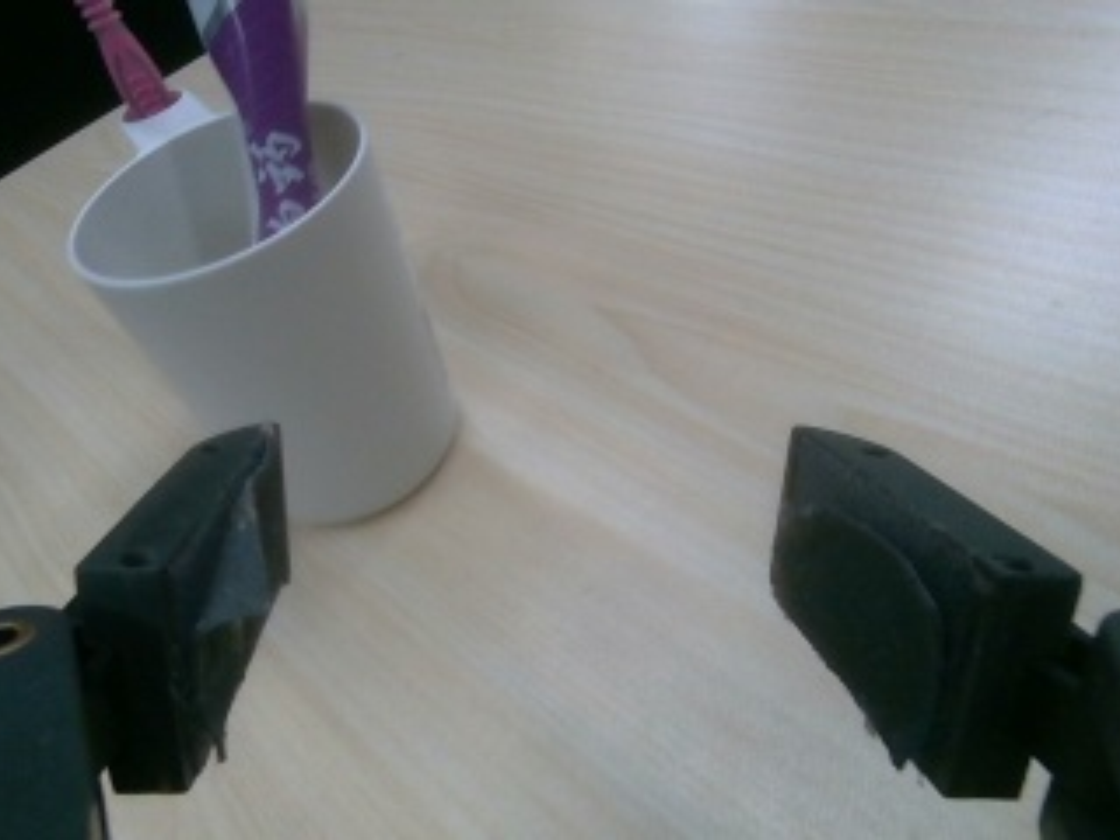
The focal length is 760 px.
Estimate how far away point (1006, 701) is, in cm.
6.7
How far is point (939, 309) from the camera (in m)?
0.22
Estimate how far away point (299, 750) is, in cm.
18.5
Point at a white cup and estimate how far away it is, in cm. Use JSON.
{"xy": [278, 323], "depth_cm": 16.9}
